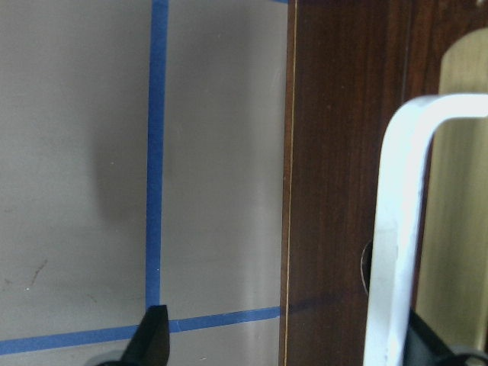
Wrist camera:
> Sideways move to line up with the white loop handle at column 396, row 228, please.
Right: 4.1 cm.
